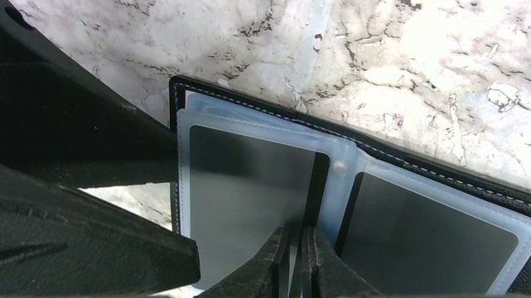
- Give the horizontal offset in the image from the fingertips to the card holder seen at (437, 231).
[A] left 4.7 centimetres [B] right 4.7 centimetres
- B
